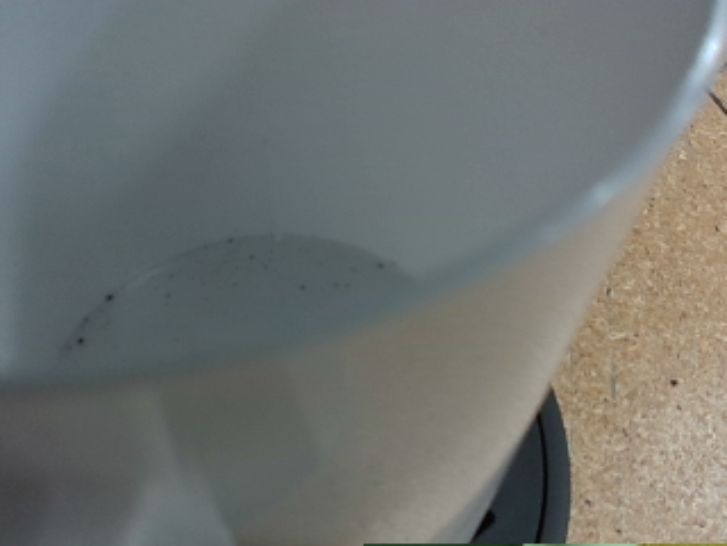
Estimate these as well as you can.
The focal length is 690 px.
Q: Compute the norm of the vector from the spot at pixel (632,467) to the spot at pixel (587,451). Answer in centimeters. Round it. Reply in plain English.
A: A string stretched from the spot at pixel (632,467) to the spot at pixel (587,451) would measure 1 centimeter.
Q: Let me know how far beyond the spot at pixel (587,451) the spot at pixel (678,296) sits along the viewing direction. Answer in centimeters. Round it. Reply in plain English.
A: Compared with the spot at pixel (587,451), the spot at pixel (678,296) is farther from the lens by 3 centimeters.
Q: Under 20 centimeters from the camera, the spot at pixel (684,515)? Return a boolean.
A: true
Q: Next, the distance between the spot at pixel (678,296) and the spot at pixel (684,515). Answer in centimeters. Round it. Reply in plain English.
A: The segment joining the spot at pixel (678,296) and the spot at pixel (684,515) has a length of 7 centimeters.
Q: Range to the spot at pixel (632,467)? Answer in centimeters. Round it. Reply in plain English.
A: The spot at pixel (632,467) has a depth from the camera of 17 centimeters.
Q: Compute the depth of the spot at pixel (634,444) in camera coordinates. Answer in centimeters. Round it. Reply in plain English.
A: Measured from the camera, the spot at pixel (634,444) is 17 centimeters away.
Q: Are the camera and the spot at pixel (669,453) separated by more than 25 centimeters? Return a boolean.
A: false
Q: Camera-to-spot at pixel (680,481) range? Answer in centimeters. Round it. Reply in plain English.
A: The camera's distance to the spot at pixel (680,481) comes out to 17 centimeters.
